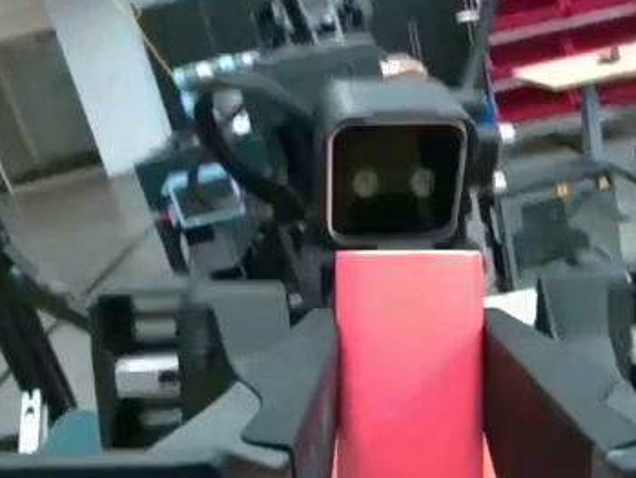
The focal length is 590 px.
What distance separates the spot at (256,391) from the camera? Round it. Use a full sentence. The camera sees the spot at (256,391) at a depth of 7 cm.
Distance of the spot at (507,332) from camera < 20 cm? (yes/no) yes
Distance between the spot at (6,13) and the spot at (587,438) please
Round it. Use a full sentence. The actual distance between the spot at (6,13) and the spot at (587,438) is close to 566 cm.
